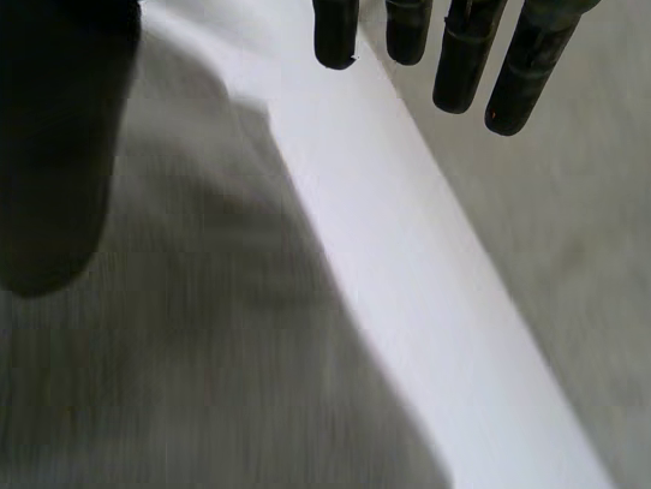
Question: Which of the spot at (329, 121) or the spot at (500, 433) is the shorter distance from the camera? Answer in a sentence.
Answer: Of the spot at (329, 121) and the spot at (500, 433), the one in front from the camera's view is the spot at (500, 433).

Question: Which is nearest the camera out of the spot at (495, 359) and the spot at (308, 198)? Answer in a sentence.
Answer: Depth-wise, of the spot at (495, 359) and the spot at (308, 198), the nearer is the spot at (308, 198).

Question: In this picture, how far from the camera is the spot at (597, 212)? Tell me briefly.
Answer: The camera is separated from the spot at (597, 212) by 629mm.

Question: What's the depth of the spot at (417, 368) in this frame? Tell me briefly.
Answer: The depth of the spot at (417, 368) is 391mm.

